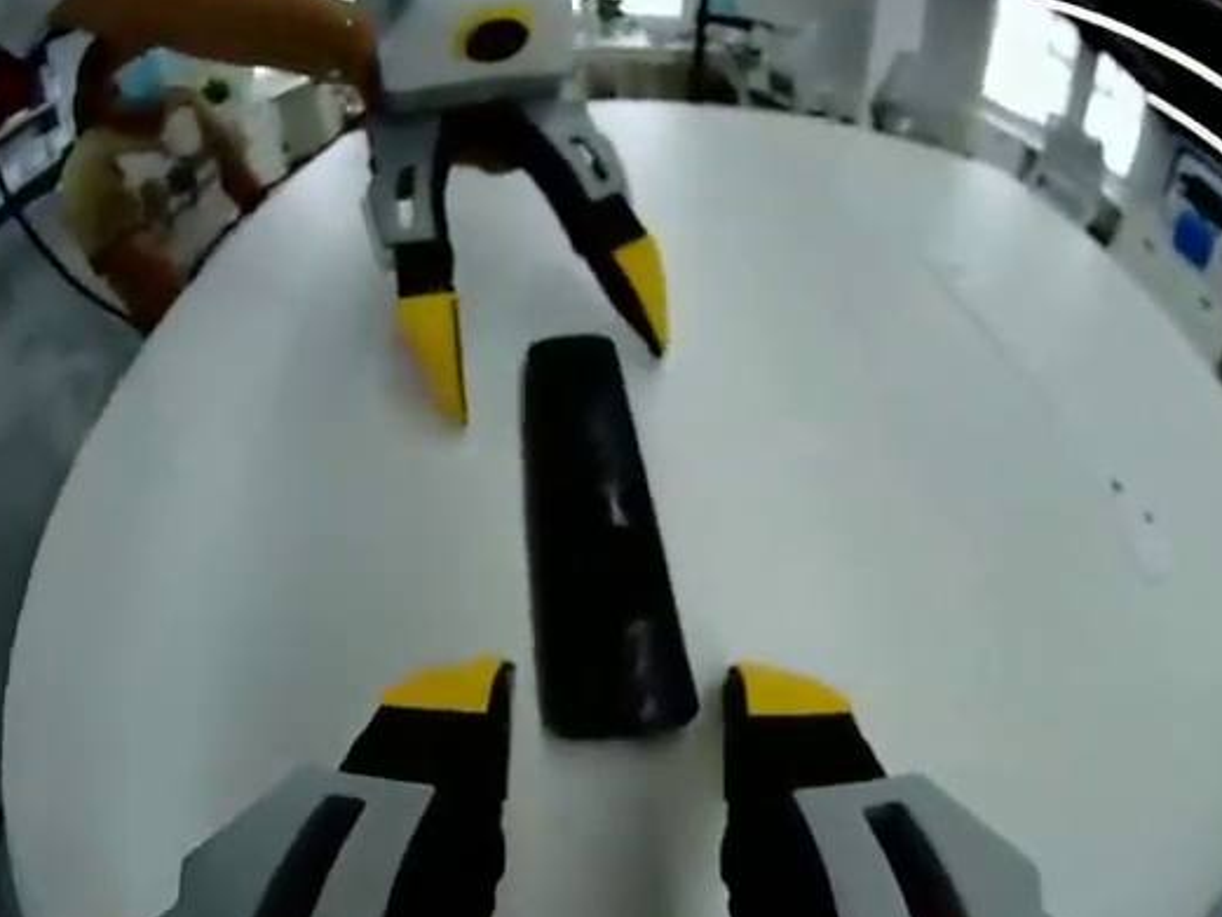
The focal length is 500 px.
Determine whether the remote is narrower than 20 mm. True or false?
false

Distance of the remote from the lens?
~145 mm

